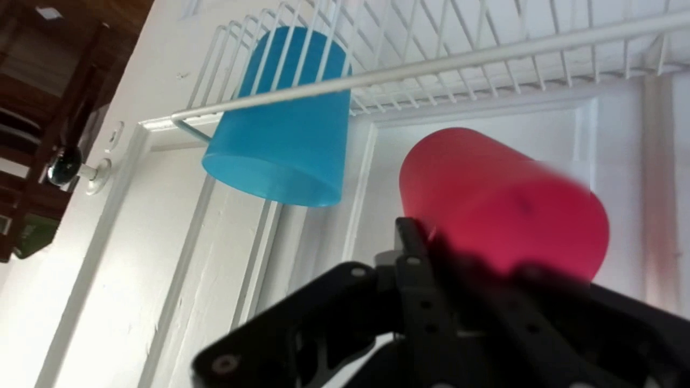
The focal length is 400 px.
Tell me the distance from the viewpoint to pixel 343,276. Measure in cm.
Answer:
Around 11.7 centimeters
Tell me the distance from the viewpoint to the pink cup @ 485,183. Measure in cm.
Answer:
Around 12.6 centimeters
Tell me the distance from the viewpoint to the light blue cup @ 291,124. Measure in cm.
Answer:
Around 18.7 centimeters
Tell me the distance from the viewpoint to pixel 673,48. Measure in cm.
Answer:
Around 19.8 centimeters
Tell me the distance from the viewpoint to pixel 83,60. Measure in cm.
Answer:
Around 180.4 centimeters
